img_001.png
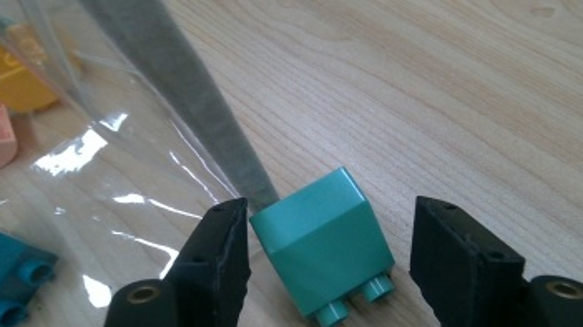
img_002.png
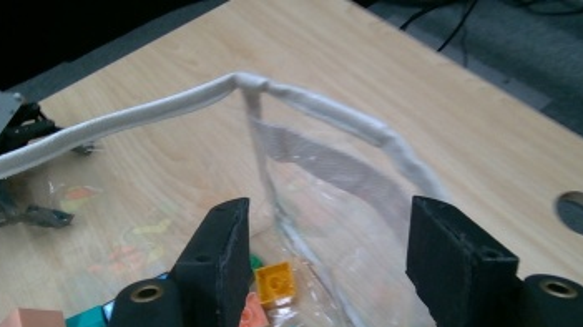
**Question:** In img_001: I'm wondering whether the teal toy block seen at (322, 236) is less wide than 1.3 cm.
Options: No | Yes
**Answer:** No

